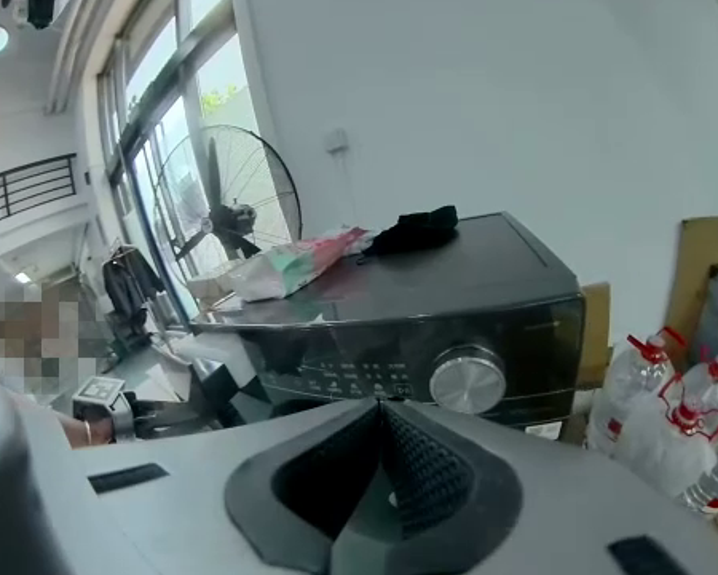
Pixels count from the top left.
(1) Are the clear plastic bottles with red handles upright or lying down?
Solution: Upright
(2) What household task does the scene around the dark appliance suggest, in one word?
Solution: Laundry
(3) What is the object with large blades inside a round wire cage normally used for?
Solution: Moving air to cool people
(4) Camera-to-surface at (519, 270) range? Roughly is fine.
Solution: 8 inches
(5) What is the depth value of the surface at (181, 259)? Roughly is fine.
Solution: 41 inches
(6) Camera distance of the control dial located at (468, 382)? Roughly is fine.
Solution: 7 inches
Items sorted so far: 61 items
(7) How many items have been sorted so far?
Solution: 61 items
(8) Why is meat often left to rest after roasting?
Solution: Resting lets the meat hold on to more of its juices when it is cut.
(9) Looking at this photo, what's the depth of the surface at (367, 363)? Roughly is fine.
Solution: 9 inches
